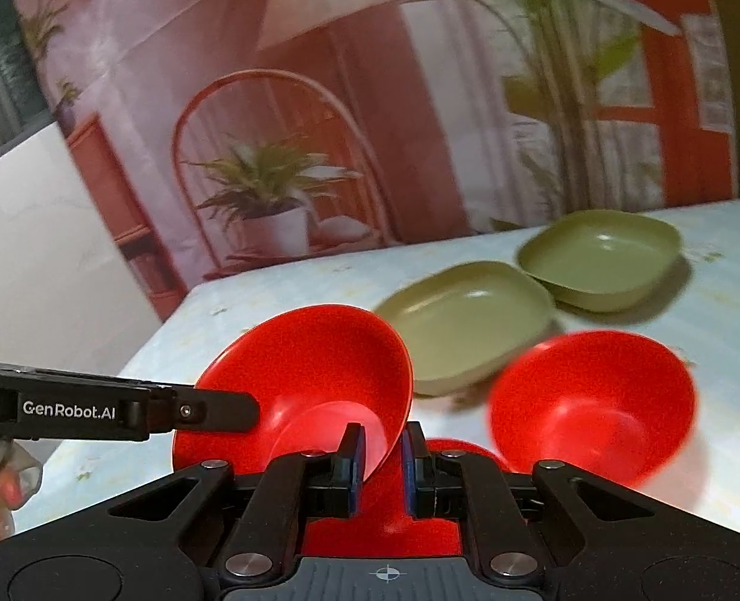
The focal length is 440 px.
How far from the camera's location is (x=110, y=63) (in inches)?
27.24

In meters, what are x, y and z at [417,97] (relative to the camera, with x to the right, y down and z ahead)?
(0.062, -0.273, 0.563)

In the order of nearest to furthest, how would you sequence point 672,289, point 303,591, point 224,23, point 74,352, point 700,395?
1. point 303,591
2. point 700,395
3. point 672,289
4. point 224,23
5. point 74,352

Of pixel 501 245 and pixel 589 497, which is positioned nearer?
pixel 589 497

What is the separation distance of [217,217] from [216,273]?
0.145m

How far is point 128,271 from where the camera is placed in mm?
1057

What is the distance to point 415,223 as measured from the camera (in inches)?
26.96

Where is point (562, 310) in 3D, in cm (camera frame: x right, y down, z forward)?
(16.6, 0.7, 36.5)

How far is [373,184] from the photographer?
2.196ft

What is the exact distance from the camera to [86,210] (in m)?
1.006

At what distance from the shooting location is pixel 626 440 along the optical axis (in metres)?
0.233

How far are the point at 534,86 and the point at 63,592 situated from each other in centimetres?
59.9

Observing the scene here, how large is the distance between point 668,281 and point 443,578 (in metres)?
0.392

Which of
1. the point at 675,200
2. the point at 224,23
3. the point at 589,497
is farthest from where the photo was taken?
the point at 224,23

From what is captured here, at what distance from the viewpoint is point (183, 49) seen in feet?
2.068

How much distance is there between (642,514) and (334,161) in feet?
2.176

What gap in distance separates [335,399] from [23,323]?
1.181 m

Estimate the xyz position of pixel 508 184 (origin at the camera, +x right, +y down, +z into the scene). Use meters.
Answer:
(0.188, -0.161, 0.589)

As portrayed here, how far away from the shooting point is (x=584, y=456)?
238mm

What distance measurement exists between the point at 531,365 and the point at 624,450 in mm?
80

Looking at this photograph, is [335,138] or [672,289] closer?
[672,289]

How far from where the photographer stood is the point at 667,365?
0.216 metres

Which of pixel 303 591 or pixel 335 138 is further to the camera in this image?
pixel 335 138
